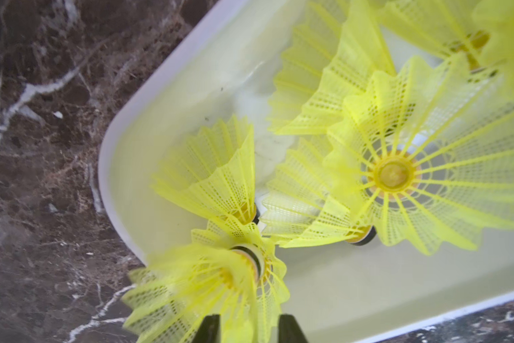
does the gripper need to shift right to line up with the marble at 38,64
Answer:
No.
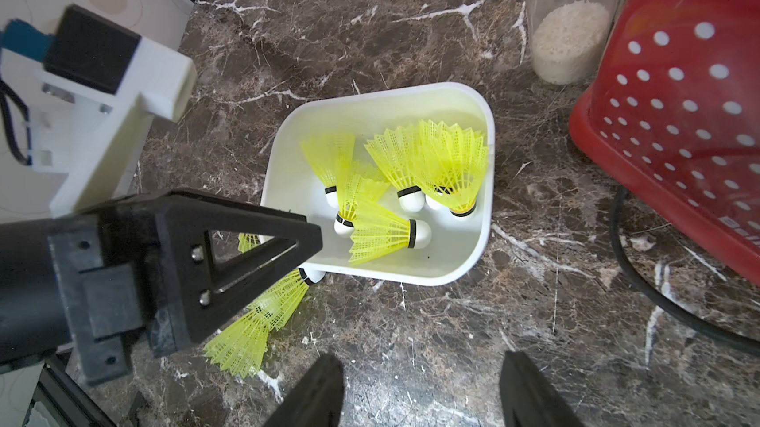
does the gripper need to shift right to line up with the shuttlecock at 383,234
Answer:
No.
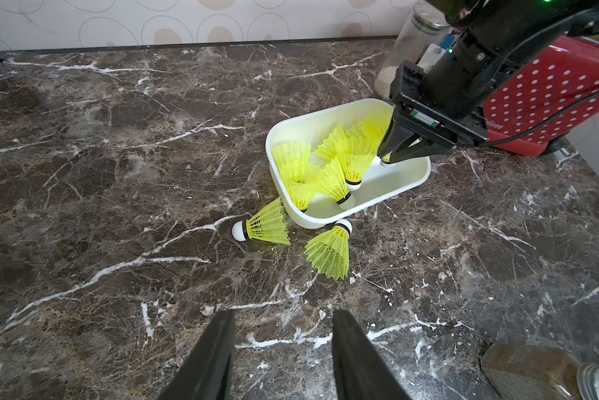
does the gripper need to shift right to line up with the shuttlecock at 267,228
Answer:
No.
